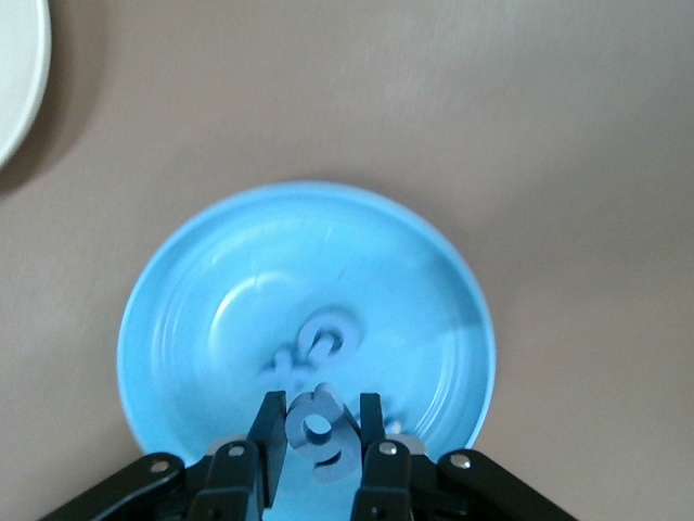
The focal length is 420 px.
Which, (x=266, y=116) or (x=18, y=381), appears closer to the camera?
(x=266, y=116)

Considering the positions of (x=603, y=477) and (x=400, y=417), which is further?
(x=603, y=477)

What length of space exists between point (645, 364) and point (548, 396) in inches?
2.46

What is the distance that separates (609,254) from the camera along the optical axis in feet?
0.791

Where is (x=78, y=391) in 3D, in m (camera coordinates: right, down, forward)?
(-0.161, 0.077, 0.247)

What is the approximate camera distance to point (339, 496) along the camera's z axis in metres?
0.245

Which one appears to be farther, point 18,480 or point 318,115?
point 18,480

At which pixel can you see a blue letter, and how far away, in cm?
(318, 432), 15.4 cm

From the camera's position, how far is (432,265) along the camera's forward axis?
222 millimetres

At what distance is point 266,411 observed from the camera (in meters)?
0.141

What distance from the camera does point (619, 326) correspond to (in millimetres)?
250

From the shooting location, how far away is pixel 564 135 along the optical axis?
228 millimetres

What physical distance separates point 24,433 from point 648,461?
1.283 ft

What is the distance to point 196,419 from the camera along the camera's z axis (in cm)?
23.4

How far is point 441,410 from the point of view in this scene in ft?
0.782

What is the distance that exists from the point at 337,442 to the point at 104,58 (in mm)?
219

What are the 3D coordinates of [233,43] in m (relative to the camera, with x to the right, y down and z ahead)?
(-0.060, -0.112, 0.215)

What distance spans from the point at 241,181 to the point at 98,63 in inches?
3.67
